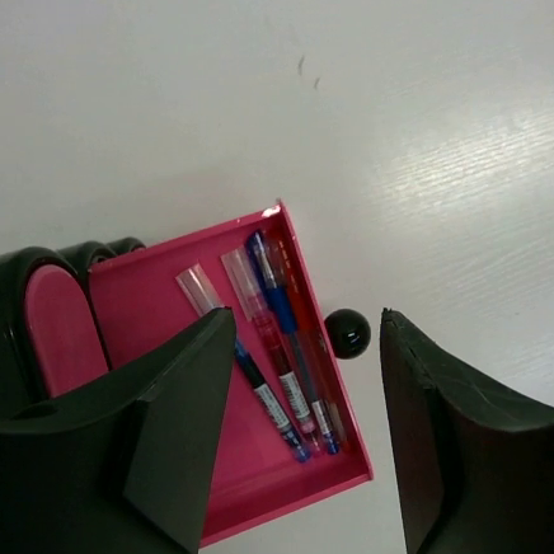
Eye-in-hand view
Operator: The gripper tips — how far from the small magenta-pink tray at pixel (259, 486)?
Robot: About 20.2 cm
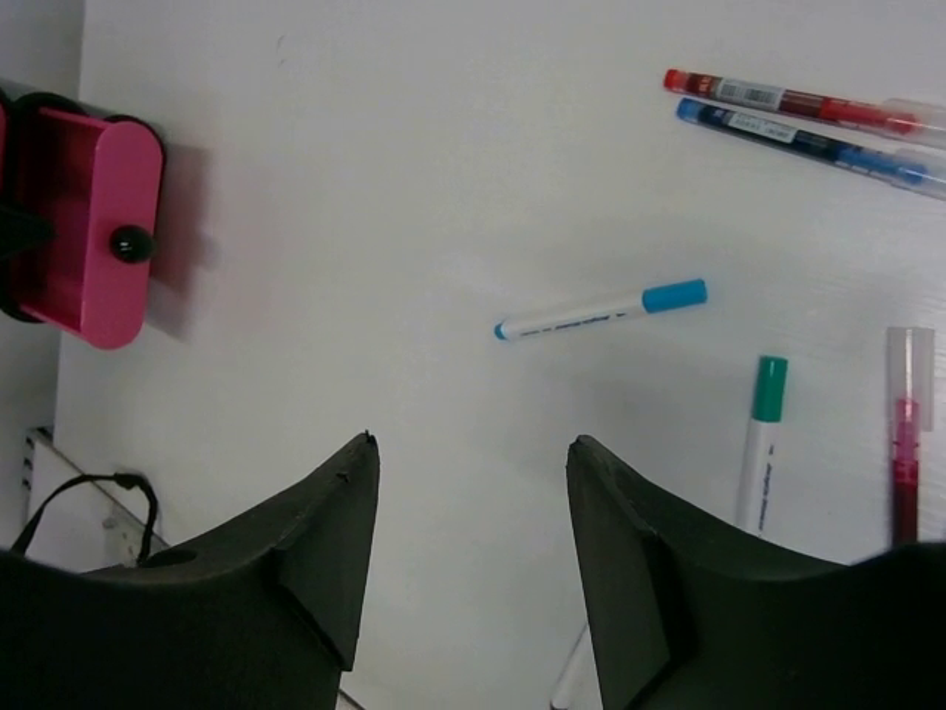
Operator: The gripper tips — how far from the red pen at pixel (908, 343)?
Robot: About 20.9 cm
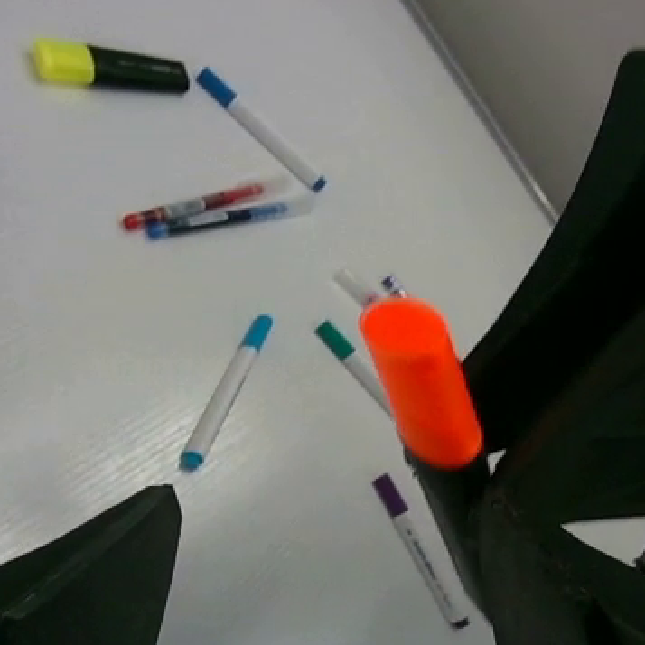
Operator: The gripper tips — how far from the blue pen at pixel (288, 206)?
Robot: About 42.5 cm
